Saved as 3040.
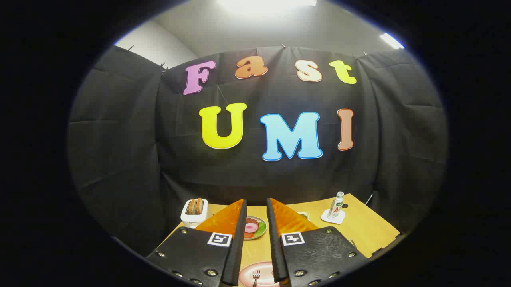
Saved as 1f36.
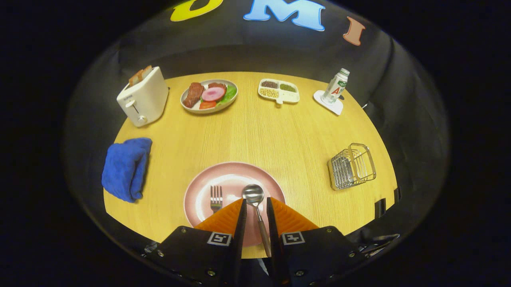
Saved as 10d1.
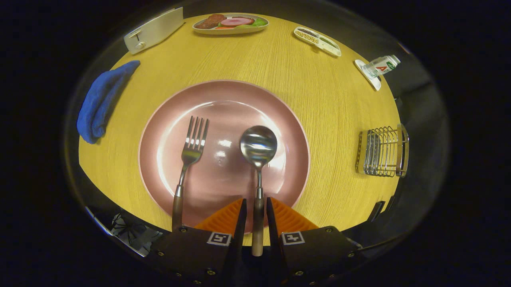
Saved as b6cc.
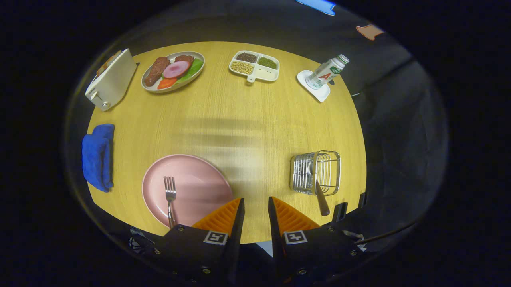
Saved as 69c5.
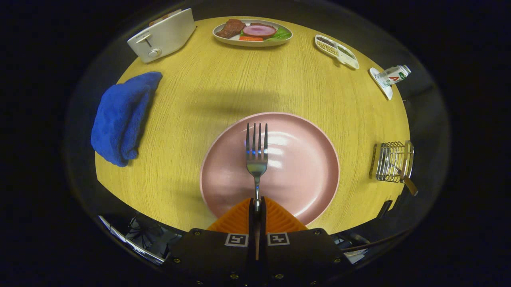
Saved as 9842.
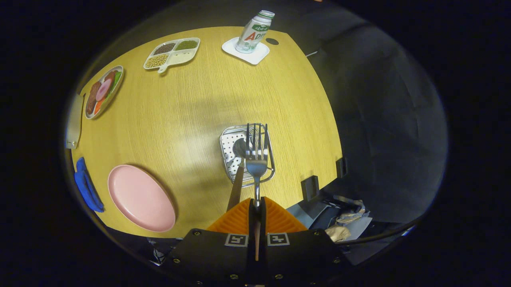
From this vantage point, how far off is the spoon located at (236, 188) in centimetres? 16.6 centimeters
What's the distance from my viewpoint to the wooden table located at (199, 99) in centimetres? 26.2 centimeters
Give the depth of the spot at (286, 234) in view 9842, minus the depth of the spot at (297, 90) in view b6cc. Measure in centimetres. -32.4 centimeters
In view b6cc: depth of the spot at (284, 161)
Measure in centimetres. 32.0 centimeters
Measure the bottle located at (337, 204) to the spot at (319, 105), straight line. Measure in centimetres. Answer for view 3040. 67.8 centimeters
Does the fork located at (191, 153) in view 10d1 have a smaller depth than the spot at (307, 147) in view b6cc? yes
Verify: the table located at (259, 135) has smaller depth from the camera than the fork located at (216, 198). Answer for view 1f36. no
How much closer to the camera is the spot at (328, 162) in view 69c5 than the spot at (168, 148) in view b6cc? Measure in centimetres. 5.6 centimeters
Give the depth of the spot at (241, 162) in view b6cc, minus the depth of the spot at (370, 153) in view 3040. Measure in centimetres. -44.5 centimeters
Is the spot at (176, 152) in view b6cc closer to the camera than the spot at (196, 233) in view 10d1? no
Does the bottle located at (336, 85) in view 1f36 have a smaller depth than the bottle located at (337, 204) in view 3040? yes
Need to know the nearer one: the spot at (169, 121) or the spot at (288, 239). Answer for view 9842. the spot at (288, 239)
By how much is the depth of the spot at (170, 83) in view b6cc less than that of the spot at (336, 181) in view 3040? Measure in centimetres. 52.5 centimeters
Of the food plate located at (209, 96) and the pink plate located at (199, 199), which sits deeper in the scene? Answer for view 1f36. the food plate
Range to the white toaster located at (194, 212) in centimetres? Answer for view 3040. 46.1 centimeters
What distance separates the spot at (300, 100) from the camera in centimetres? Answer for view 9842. 37.4 centimeters
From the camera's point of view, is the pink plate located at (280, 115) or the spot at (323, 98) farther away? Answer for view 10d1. the spot at (323, 98)
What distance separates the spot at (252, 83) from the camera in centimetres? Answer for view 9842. 31.3 centimeters
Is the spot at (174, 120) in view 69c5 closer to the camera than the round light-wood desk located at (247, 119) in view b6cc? yes
